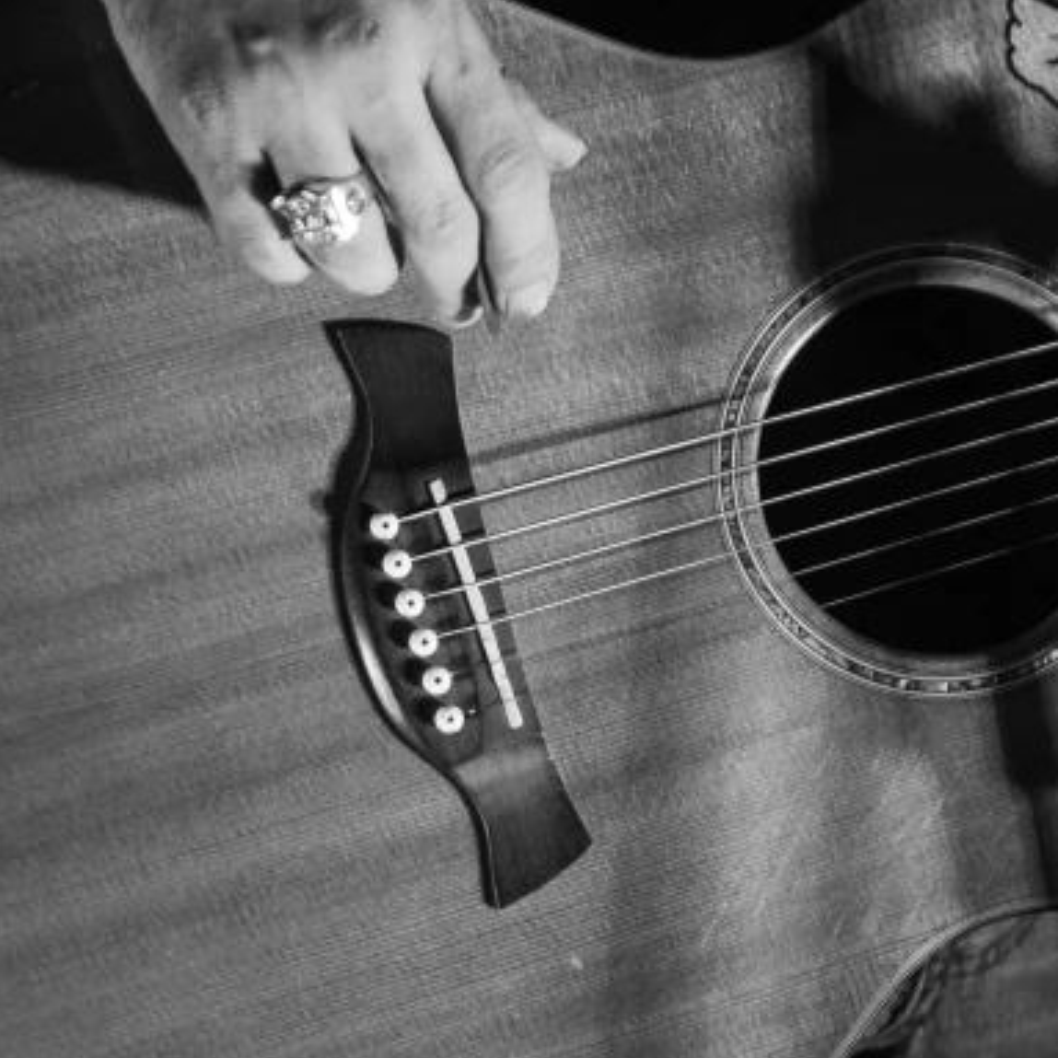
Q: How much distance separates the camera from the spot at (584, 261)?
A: 0.751 m
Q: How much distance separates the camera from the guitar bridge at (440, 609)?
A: 0.732 m
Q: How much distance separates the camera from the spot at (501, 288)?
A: 0.711 m
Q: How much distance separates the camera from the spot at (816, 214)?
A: 0.772 m
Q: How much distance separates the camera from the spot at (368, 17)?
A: 0.666 m
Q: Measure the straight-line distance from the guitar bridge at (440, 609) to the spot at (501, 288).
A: 0.092 m
